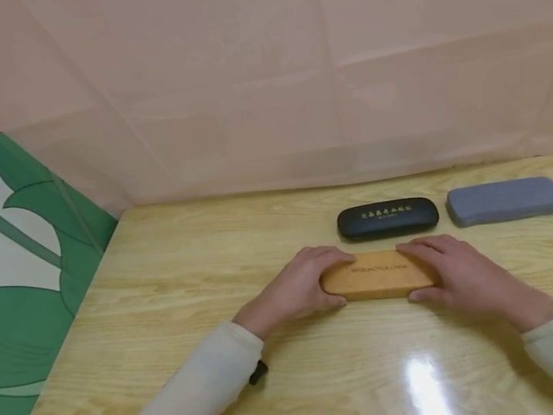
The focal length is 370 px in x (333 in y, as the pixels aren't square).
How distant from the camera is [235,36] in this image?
44.6 centimetres

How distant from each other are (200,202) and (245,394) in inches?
15.86

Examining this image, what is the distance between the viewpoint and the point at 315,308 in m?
0.466

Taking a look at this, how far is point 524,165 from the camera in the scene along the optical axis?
24.28 inches

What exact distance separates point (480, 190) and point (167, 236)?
55.3 cm

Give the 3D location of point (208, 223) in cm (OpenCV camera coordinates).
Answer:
(-12.7, 3.3, 70.4)

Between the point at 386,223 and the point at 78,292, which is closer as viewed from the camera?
the point at 386,223

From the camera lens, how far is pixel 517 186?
542mm

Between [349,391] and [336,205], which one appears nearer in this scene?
[349,391]

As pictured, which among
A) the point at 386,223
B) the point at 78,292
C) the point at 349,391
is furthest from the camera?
the point at 78,292

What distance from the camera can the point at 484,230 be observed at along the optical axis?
21.82 inches

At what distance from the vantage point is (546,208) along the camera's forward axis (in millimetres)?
517

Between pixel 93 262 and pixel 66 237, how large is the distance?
3.12 inches

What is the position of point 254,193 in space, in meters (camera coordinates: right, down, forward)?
(-0.042, -0.031, 0.725)

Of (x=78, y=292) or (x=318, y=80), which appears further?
(x=78, y=292)

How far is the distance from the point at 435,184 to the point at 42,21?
624 millimetres

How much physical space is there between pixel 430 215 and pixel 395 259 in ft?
0.355

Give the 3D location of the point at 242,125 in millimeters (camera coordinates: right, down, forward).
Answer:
(-52, -140, 559)

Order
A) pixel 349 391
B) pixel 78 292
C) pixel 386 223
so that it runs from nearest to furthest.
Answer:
pixel 349 391, pixel 386 223, pixel 78 292

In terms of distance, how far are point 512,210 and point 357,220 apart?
226mm

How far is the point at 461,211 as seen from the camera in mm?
544

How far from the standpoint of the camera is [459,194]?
568mm

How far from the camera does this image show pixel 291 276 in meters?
0.460
